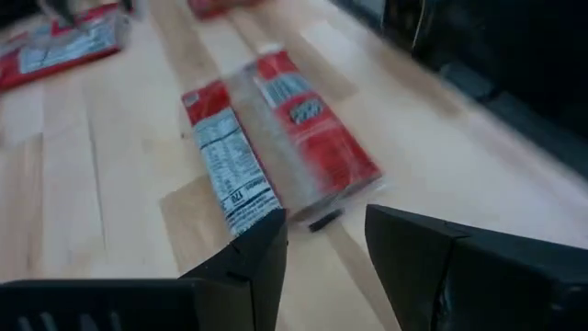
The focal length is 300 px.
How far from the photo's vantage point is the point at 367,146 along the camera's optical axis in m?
0.215

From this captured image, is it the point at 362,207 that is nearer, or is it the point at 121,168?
the point at 362,207

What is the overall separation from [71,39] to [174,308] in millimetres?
435

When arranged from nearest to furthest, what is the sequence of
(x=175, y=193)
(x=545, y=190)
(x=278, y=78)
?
1. (x=545, y=190)
2. (x=175, y=193)
3. (x=278, y=78)

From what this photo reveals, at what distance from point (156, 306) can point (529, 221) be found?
20.1cm

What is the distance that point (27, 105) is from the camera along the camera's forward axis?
0.312 m

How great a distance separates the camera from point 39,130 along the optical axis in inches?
11.27

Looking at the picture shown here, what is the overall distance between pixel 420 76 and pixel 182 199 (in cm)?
21.1

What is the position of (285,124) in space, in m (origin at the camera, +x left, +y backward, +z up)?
(0.008, -0.217, 0.032)

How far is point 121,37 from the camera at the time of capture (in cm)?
35.0

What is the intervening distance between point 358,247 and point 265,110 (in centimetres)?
12.2

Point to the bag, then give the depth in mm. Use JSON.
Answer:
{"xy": [276, 138], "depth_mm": 212}

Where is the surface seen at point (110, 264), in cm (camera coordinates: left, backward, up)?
(12.3, -19.5, -6.3)

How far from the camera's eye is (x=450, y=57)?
229 millimetres

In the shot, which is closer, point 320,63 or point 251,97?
point 251,97

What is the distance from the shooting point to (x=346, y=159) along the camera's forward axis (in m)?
0.193

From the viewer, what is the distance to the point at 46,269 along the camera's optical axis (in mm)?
200

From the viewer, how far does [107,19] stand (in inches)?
14.14
